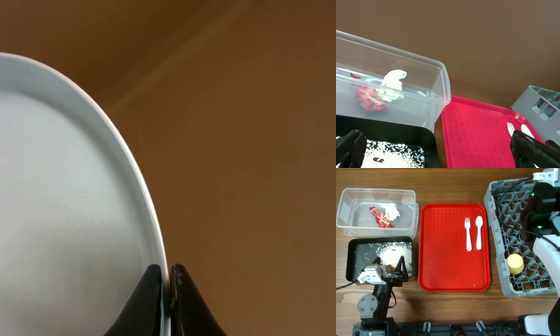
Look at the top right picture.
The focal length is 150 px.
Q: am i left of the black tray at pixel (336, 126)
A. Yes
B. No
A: B
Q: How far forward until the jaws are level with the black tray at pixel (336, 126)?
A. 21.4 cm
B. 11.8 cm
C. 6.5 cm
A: B
